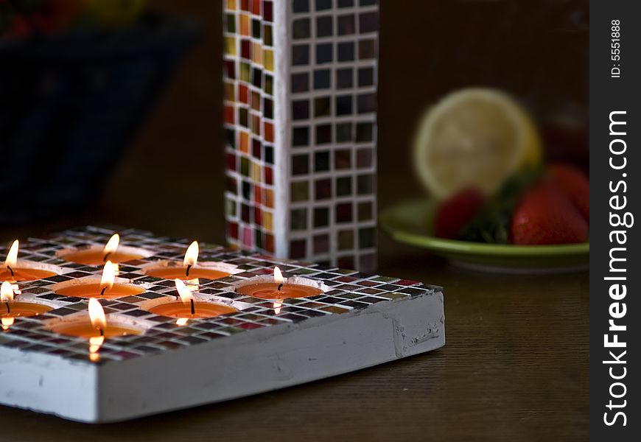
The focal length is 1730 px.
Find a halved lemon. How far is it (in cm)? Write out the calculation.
Location: (474, 142)
Opposite edges: (414, 161), (533, 123)
Apparent size = √((533 - 414)² + (161 - 123)²) = 125 px
Real size ≈ 6.7 cm
Distance = focal length · real size / apparent size = 1730 · 6.7 / 125 = 92.7 cm
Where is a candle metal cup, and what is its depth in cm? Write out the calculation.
Location: (101, 255)
Opposite edges: (57, 255), (151, 253)
Apparent size = √((151 - 57)² + (255 - 253)²) = 94 px
Real size ≈ 4.3 cm
Distance = focal length · real size / apparent size = 1730 · 4.3 / 94 = 79.1 cm
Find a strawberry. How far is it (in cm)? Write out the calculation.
Location: (547, 217)
Opposite edges: (514, 211), (587, 225)
Apparent size = √((587 - 514)² + (225 - 211)²) = 74 px
Real size ≈ 3.5 cm
Distance = focal length · real size / apparent size = 1730 · 3.5 / 74 = 81.8 cm
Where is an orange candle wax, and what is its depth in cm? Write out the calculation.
Location: (98, 289)
Opposite edges: (55, 290), (145, 290)
Apparent size = 145 - 55 = 90 px
Real size ≈ 3.8 cm
Distance = focal length · real size / apparent size = 1730 · 3.8 / 90 = 73.0 cm
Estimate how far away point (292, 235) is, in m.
0.820
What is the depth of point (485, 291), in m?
0.813
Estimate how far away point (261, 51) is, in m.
0.821
